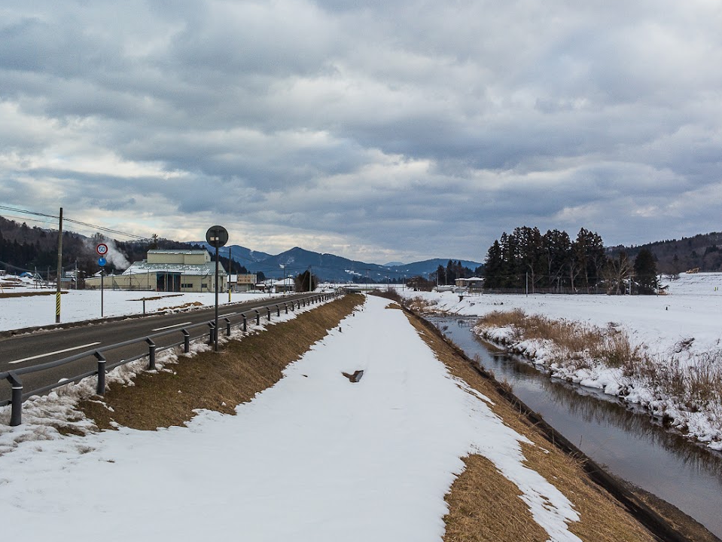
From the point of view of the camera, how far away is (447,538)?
5809mm

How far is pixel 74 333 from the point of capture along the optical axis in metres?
18.8

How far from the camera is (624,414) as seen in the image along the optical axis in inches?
770

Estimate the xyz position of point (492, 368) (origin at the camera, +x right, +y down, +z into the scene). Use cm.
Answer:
(779, 577, 2982)

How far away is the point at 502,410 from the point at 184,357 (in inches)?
407

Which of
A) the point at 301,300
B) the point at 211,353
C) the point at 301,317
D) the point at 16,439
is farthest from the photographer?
the point at 301,300

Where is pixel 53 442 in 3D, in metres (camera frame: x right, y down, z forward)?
(-3.90, 2.18, 6.50)

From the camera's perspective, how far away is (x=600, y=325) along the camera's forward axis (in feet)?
116

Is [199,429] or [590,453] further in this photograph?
[590,453]

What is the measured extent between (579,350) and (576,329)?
5.79 m

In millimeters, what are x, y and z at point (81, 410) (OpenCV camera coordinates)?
(-4201, 2110, 7727)

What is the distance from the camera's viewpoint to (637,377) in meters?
22.4

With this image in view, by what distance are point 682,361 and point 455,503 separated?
19814 mm

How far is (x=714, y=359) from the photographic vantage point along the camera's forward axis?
20.6m

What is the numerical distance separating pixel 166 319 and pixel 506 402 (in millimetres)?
16188

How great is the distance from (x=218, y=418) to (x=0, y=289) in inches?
2416

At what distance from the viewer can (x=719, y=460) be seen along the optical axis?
14.6 m

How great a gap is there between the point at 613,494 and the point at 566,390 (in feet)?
43.1

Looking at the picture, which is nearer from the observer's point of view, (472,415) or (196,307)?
(472,415)

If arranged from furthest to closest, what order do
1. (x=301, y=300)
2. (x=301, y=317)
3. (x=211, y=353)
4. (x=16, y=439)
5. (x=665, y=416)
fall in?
(x=301, y=300)
(x=301, y=317)
(x=665, y=416)
(x=211, y=353)
(x=16, y=439)

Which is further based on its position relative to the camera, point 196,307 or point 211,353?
point 196,307

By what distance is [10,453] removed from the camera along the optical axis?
5883mm

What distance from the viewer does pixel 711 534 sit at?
10.3 metres
